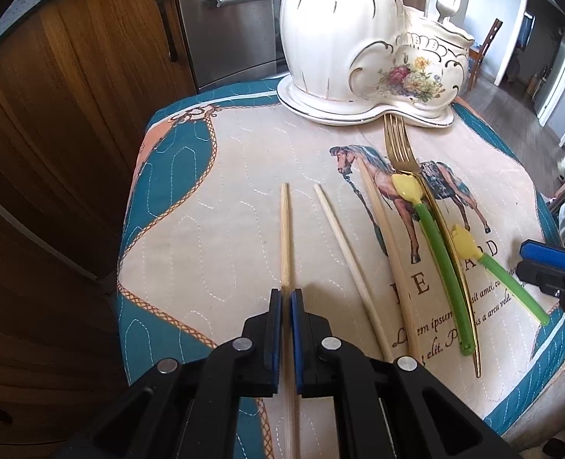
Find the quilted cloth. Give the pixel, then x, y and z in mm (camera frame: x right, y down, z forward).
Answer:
(217,202), at (-43, -18, 156)

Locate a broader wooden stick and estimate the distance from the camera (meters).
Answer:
(396, 259), 0.132 meters

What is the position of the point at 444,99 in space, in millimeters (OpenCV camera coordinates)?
(140, -115, 151)

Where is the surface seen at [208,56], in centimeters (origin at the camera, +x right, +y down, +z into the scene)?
(-14.1, -33.3, 35.7)

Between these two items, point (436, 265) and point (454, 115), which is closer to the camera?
point (436, 265)

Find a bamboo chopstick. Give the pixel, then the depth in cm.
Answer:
(286,233), 14.4 cm

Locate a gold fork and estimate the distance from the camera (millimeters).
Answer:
[399, 147], 182 millimeters

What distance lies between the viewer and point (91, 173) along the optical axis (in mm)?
349

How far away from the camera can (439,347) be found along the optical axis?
10.5 cm

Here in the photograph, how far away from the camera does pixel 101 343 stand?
404 millimetres

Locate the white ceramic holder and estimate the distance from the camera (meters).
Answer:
(365, 61), 0.124 meters

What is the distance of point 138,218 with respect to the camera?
149 mm

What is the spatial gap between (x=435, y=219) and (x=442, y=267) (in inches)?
1.41

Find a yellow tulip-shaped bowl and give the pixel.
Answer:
(440, 253)

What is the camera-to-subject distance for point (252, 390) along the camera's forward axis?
6.3 cm

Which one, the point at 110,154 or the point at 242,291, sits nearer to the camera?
the point at 242,291

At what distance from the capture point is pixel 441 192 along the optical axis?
6.30 inches

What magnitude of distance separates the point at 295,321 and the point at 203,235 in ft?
0.268

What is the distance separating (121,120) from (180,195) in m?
0.328

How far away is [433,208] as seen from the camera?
0.480ft

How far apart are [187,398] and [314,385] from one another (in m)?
0.042

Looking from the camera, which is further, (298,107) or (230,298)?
(298,107)

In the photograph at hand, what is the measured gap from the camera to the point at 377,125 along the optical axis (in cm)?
19.5
